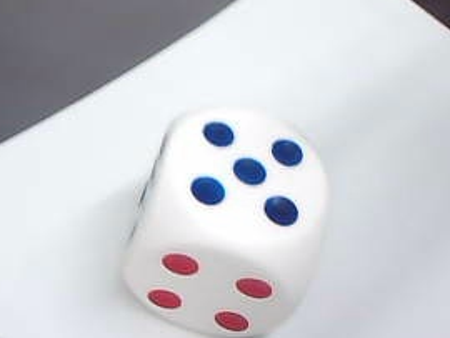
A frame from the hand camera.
Prompt: Do you know how wide the dice at (x=232, y=207) is?
Response: Around 3.2 inches, I'd say.

